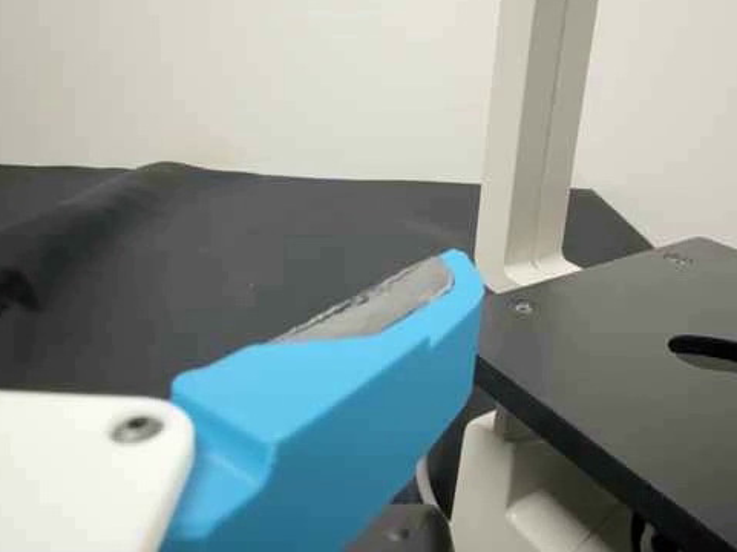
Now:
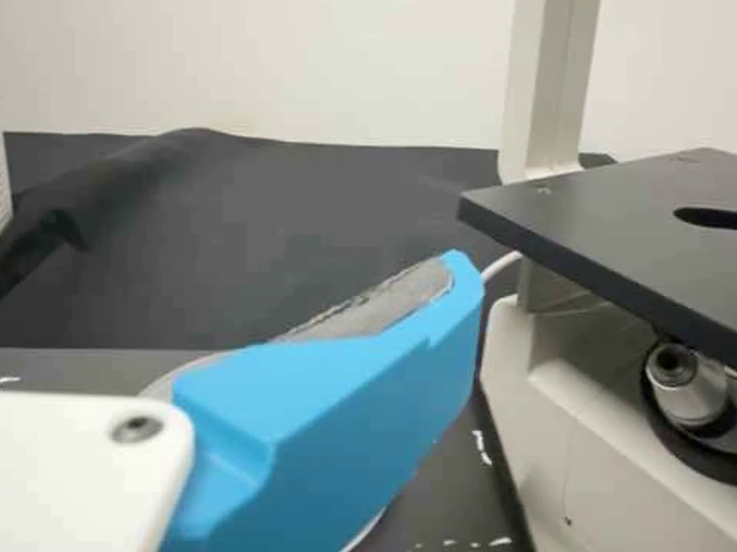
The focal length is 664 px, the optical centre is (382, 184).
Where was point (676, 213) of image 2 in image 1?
[671, 345]
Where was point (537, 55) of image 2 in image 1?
[515, 145]
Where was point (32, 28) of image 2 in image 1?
out of view
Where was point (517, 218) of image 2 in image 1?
[492, 358]
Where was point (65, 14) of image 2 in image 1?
[33, 43]
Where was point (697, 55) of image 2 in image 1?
[685, 92]
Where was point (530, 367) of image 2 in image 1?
[509, 501]
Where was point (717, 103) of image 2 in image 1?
[705, 140]
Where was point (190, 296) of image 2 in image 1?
[148, 366]
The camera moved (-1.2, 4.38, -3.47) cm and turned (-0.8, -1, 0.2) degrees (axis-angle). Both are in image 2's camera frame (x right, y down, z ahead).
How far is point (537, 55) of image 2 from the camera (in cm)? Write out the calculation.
In image 1: (515, 145)
Lens distortion: small
Corrected for the turn = (515, 145) rotated by (0.8, 1, -0.2) degrees = (527, 135)
Shift in y = 135 - 55 = 80 px
Pixels from centre = 135 - 184 = -49 px
Depth = (focal length * move down - pixels from centre * move ahead) / shift = (664 * 4.38 - (-49) * (-3.47)) / 80 = (2908.32 - 170.03) / 80 = 2738.29 / 80 = 34.2 cm
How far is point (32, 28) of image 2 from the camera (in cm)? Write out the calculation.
In image 1: out of view, so can't triangulate
Estimated depth ~ 111.2 cm
